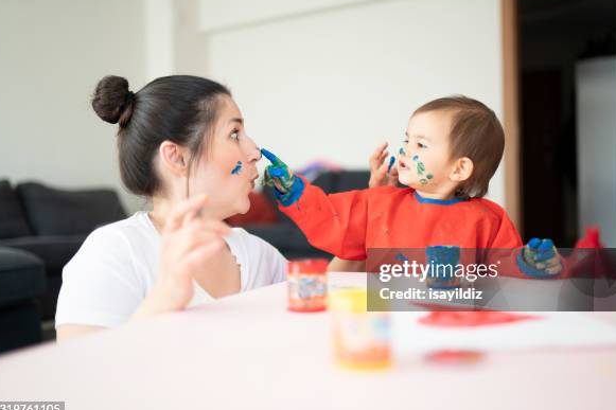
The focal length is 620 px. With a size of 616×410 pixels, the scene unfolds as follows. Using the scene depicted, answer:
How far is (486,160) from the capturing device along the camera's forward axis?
4.93ft

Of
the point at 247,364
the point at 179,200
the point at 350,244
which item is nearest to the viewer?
the point at 247,364

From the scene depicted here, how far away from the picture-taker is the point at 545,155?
7.34 m

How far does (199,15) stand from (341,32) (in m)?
1.41

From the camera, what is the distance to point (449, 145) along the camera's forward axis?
1.47m

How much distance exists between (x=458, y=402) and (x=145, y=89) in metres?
1.01

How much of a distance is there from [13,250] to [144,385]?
8.73 feet

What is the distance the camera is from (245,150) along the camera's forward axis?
4.18ft

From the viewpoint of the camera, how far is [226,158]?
1260mm

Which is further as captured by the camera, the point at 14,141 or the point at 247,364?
the point at 14,141

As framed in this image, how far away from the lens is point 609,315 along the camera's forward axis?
33.6 inches

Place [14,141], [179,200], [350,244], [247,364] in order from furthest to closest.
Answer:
[14,141] → [350,244] → [179,200] → [247,364]

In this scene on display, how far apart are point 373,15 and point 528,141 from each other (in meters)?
3.56

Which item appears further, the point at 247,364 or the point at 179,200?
the point at 179,200

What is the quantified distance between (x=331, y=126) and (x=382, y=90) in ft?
1.71

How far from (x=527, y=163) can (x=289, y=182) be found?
6575mm

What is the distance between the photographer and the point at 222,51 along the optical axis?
18.0ft

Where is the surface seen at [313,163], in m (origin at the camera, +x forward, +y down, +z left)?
(5.02, -0.34, -0.04)

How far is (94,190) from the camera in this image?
4670mm

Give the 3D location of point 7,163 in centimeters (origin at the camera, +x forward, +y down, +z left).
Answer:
(437, -29, 212)

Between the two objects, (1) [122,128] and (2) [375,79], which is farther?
(2) [375,79]

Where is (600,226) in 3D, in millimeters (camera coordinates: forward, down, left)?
(5302, 182, -2508)

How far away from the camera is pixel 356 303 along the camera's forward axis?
0.65 meters
